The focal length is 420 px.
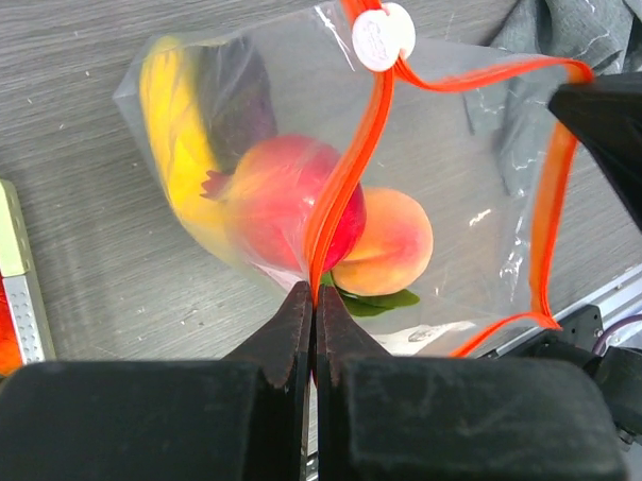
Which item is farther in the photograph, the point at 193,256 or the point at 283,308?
the point at 193,256

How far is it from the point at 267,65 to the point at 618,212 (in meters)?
0.469

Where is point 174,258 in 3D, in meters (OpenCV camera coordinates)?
(-0.118, 0.015, 0.334)

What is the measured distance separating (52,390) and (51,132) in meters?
0.325

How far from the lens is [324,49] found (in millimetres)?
365

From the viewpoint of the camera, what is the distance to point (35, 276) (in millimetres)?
293

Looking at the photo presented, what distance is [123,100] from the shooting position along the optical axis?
0.309 metres

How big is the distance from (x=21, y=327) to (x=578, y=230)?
55.5cm

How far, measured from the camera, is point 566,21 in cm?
40.4

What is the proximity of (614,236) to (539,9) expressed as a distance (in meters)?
0.294

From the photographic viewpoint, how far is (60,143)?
0.973 ft

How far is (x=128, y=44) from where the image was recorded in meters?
0.306

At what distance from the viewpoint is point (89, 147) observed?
0.304 meters

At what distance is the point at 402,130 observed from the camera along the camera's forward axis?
1.346 ft

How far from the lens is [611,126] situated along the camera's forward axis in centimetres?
17.3

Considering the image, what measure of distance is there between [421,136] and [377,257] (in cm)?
21.4

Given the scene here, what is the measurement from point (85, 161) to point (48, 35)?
0.290 ft

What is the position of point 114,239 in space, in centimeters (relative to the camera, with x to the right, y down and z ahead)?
(-15.8, -0.1, 31.6)

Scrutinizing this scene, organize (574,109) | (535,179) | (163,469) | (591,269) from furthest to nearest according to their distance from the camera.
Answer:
(591,269), (535,179), (574,109), (163,469)

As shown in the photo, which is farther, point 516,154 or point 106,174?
point 516,154

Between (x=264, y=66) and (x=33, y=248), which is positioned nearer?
(x=33, y=248)

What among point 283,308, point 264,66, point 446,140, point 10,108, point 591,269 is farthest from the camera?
point 591,269

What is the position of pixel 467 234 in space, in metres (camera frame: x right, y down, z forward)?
(0.156, -0.007, 0.445)
